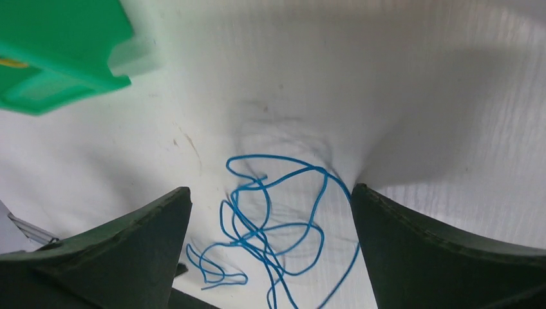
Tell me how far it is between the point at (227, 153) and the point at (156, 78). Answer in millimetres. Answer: approx 66 millimetres
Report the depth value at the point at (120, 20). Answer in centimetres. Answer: It's about 15.5 centimetres away.
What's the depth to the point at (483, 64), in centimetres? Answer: Its depth is about 9.8 centimetres.
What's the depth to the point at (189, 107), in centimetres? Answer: That's 17.7 centimetres.
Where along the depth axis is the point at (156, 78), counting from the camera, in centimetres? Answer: That's 17.7 centimetres.
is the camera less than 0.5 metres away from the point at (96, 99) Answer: Yes.
